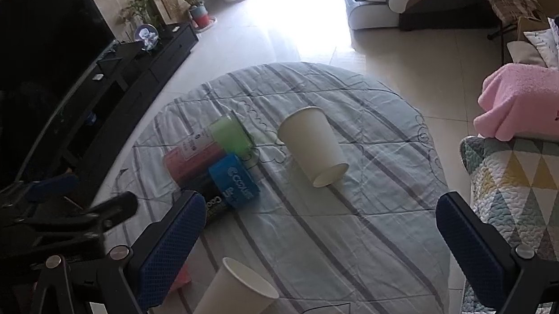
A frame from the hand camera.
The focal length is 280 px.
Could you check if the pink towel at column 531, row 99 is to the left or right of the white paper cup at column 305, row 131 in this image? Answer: right
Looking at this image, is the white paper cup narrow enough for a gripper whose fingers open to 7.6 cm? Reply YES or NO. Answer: YES
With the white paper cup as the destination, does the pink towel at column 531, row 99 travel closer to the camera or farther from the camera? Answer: closer
